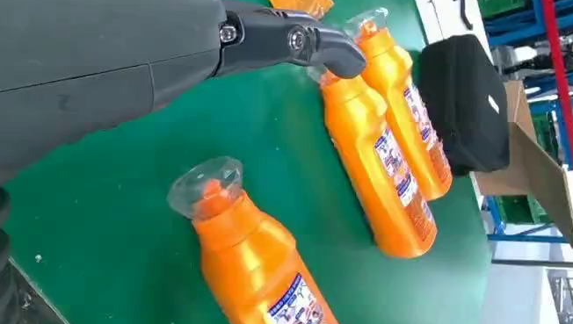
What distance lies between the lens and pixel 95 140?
0.258 metres

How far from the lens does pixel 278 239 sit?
292 mm

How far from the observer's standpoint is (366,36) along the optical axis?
1.653ft

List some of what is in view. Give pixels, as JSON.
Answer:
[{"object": "black bag", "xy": [463, 101]}]

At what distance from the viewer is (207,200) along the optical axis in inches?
10.57

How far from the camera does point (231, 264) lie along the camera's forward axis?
0.905ft

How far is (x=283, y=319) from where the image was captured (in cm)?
28.6
